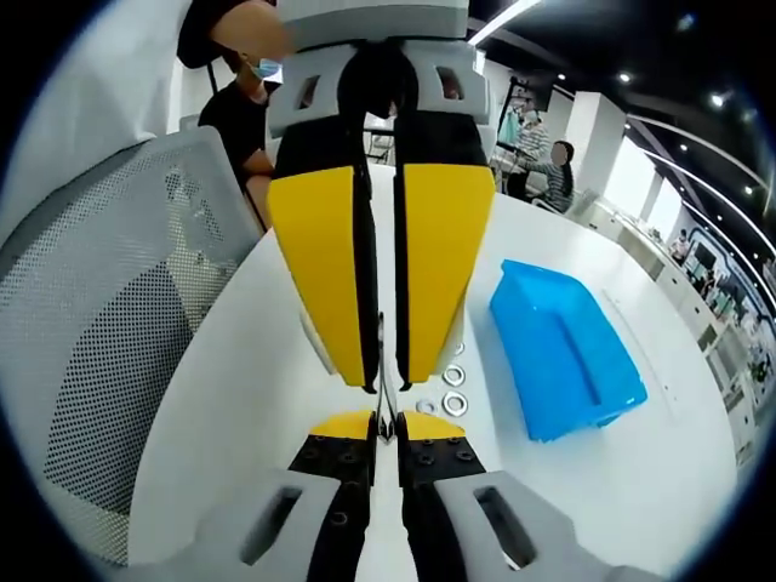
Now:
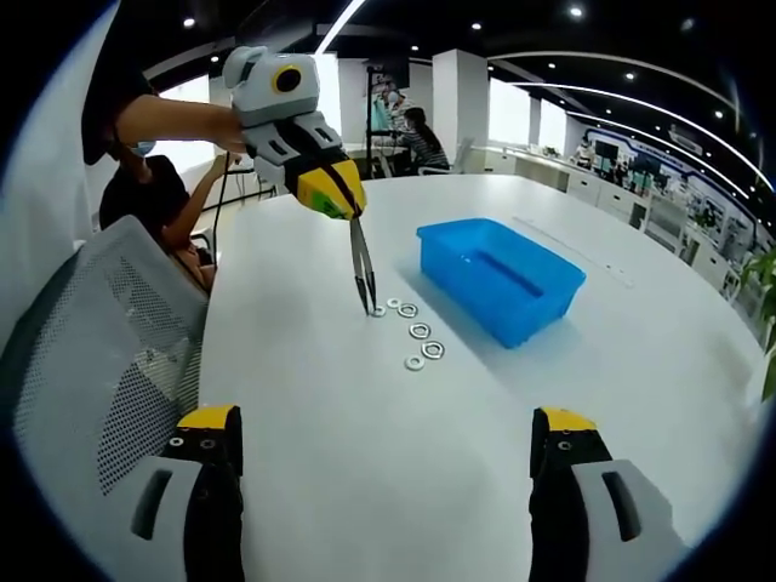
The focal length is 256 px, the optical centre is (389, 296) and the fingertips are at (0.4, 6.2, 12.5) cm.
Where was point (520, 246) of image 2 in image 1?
[599, 326]
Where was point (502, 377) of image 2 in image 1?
[508, 468]
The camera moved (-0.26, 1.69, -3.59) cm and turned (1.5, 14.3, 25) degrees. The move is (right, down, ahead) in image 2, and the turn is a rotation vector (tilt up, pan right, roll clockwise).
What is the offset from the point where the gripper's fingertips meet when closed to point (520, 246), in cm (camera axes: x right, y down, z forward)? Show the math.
Match in image 1: (599, 326)
Lens distortion: too large to triangulate
Depth by eye ≈ 28.3 cm
Right of the camera ≈ 16.2 cm
Down from the camera ≈ -6.1 cm
Offset = (right, down, depth) − fingertips = (16.2, -6.1, 28.3) − (0.4, 6.2, 12.5) = (15.8, -12.3, 15.8) cm
Would closing now pinch that exact spot? no
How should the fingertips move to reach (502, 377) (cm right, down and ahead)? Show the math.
Match in image 1: (508, 468)
Lens distortion: too large to triangulate
Depth by eye ≈ 18.2 cm
Right of the camera ≈ 9.0 cm
Down from the camera ≈ 6.5 cm
Offset = (right, down, depth) − fingertips = (9.0, 6.5, 18.2) − (0.4, 6.2, 12.5) = (8.6, 0.3, 5.7) cm
Would closing now pinch that exact spot? no
